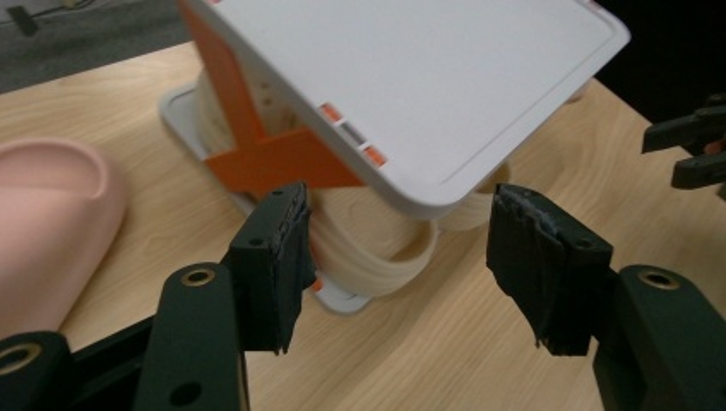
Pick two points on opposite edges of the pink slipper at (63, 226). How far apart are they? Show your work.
Real size ≈ 12.5 cm
Edge pixels: (63, 141), (63, 319)
Size in pixels = 319 - 141 = 178 px
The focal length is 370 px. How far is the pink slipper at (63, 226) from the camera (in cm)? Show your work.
Depth = focal length * real size / size in pixels = 370 * 12.5 / 178 = 26.0 cm
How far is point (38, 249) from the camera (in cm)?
21.0
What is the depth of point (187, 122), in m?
0.326
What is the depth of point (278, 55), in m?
0.163
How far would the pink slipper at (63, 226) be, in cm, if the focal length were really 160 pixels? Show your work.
Depth = focal length * real size / size in pixels = 160 * 12.5 / 178 = 11.2 cm
